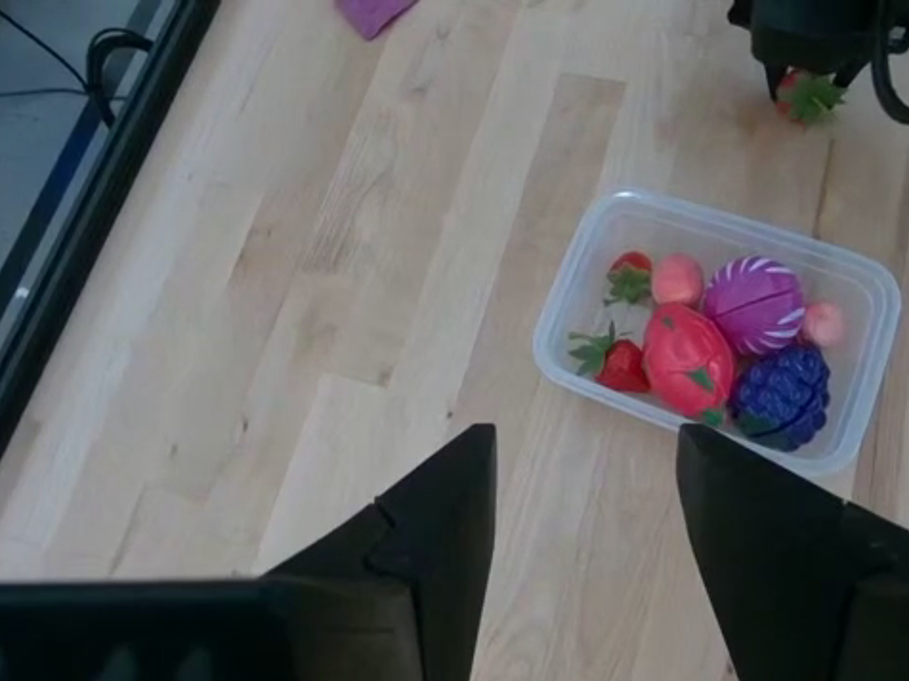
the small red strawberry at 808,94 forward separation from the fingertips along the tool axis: 322 millimeters
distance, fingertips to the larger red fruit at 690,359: 223 millimeters
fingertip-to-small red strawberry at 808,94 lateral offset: Right: 160 millimeters
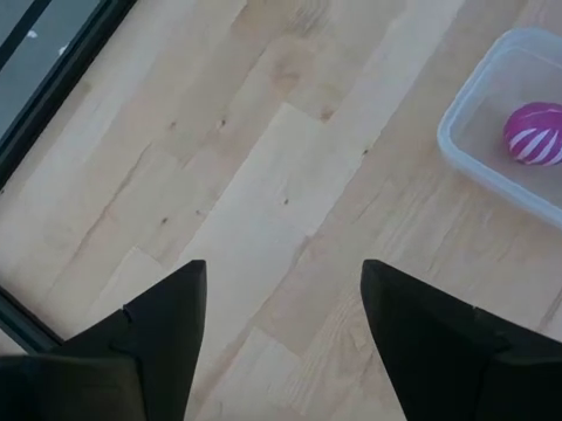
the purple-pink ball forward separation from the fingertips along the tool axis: 185 millimeters
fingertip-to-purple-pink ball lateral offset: Right: 204 millimeters
